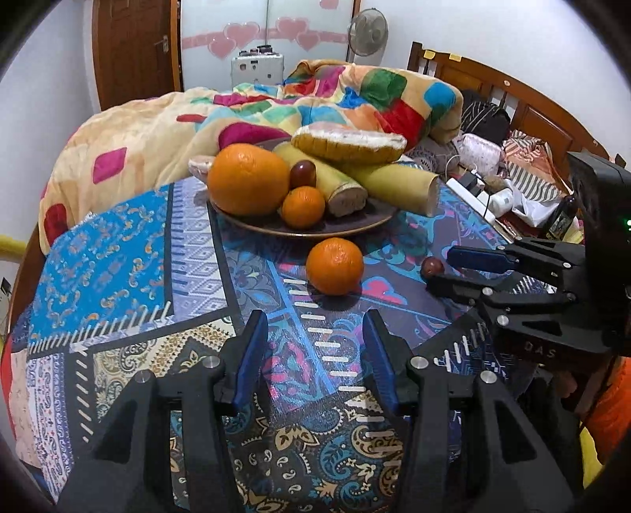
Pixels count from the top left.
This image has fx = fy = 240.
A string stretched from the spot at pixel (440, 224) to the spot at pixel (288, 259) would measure 153 millimeters.
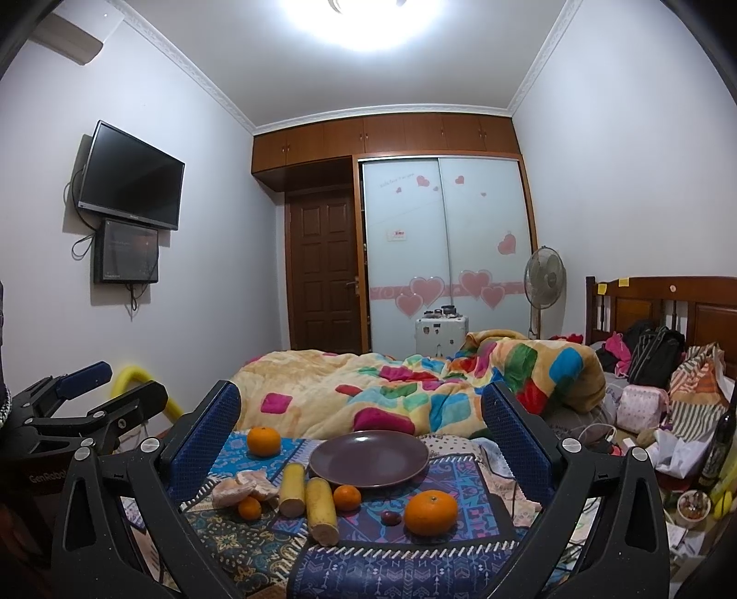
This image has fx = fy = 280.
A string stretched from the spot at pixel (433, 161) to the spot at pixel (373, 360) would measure 1867 millimeters.
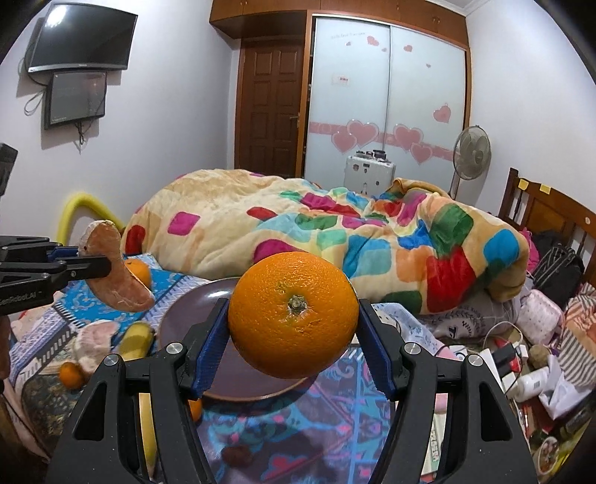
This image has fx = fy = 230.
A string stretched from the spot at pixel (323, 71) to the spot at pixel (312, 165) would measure 898 millimeters.
